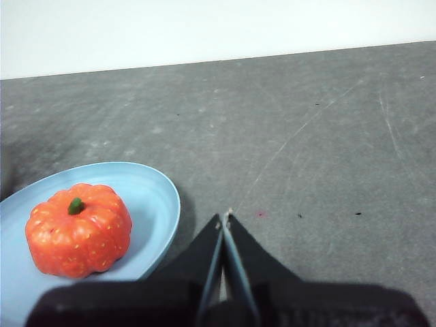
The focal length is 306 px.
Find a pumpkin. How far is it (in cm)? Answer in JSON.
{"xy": [78, 229], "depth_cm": 23.3}
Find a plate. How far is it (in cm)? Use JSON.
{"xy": [153, 198], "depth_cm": 32.9}
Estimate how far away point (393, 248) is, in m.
0.25
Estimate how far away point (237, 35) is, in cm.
71.8
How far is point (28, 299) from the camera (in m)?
0.24
